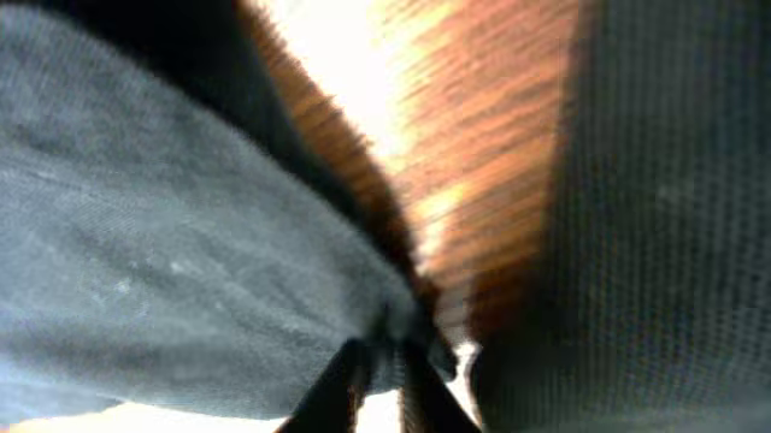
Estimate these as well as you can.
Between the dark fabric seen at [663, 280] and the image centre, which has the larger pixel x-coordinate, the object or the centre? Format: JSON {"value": "the object"}
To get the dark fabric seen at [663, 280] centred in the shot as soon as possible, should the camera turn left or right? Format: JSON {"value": "right"}
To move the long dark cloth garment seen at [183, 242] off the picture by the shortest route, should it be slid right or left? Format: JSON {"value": "left"}
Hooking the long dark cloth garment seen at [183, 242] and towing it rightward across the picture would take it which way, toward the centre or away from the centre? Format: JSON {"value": "toward the centre"}
